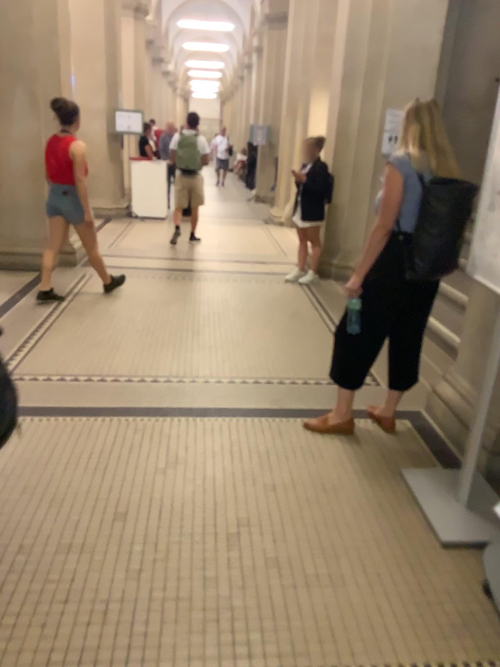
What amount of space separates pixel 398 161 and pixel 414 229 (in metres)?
0.33

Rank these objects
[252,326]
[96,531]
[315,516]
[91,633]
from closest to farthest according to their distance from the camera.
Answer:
[91,633]
[96,531]
[315,516]
[252,326]

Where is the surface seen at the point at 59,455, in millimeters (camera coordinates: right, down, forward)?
(-872, 598, 2531)

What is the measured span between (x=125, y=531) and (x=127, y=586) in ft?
0.90

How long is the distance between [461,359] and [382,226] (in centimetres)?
126

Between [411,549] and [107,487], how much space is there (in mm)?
1259

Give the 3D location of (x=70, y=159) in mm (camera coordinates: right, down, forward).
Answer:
(-1486, -1390, 4566)

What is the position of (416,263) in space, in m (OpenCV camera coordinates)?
(0.78, -0.29, 2.56)

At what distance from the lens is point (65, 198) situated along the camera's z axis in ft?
15.1

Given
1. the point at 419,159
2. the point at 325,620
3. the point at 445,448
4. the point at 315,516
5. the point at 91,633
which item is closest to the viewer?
the point at 91,633

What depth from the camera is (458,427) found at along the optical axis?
276 cm

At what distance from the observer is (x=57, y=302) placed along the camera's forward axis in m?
4.70

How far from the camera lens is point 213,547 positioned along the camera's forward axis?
2.03 meters

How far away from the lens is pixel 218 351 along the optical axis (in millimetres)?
3869

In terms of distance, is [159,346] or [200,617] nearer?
[200,617]

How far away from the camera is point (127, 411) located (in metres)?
2.99

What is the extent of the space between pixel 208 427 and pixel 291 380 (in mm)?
783

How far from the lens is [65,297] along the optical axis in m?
4.85

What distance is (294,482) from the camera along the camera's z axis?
2457 millimetres

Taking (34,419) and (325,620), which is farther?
(34,419)

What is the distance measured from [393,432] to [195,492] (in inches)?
45.8

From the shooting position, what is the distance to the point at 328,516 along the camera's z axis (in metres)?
2.24

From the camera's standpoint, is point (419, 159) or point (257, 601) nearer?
point (257, 601)
